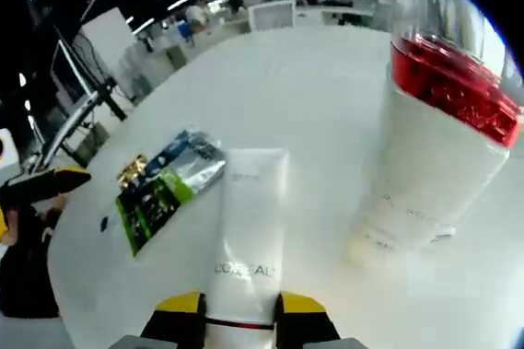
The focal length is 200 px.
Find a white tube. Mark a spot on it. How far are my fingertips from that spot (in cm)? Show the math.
Where the fingertips would meet: at (257, 283), depth: about 12.8 cm
White tube: at (244, 282), depth: about 10.2 cm
Forward = object depth - fingertip depth = 10.2 - 12.8 = -2.6 cm
Right of the fingertips: about -1.0 cm
Down from the fingertips: about -1.2 cm
Straight-line distance = sqrt(forward^2 + right^2 + down^2) = sqrt((-2.6)^2 + (-1.0)^2 + (-1.2)^2) = 3.0 cm
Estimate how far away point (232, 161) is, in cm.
16.2
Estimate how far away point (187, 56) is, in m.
2.044
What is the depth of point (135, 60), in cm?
235.9
